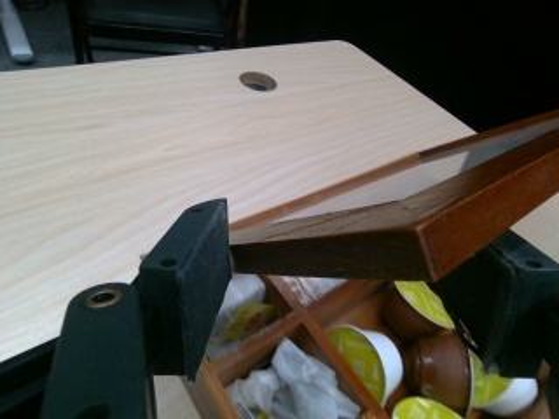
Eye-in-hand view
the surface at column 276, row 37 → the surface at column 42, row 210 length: 1.249 meters
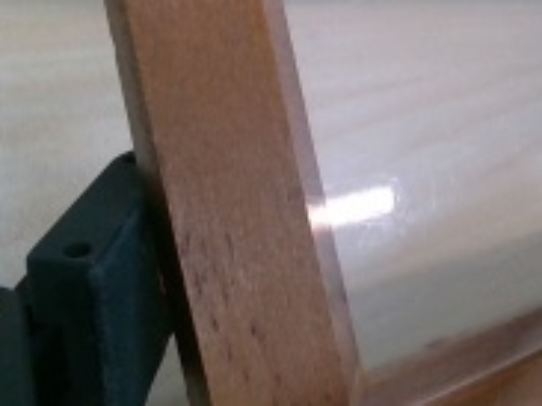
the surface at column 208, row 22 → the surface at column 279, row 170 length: 0.020 meters
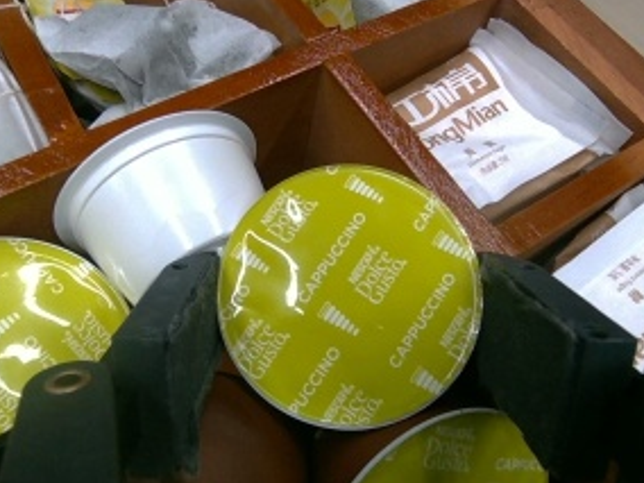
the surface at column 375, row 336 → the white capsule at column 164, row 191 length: 0.053 meters
